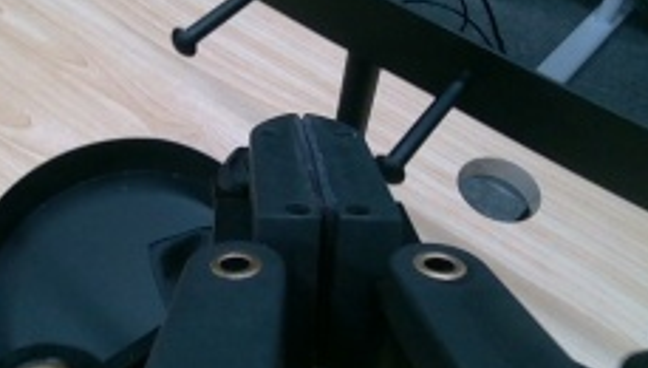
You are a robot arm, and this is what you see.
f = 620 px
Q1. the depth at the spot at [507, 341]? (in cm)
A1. Roughly 6cm

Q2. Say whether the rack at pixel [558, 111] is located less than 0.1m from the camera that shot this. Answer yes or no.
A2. No

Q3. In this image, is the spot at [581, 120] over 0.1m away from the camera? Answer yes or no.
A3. Yes

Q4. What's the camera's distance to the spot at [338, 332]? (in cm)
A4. Roughly 9cm

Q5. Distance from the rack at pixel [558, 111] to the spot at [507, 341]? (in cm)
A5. Roughly 11cm

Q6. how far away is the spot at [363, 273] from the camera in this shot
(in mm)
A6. Roughly 83mm

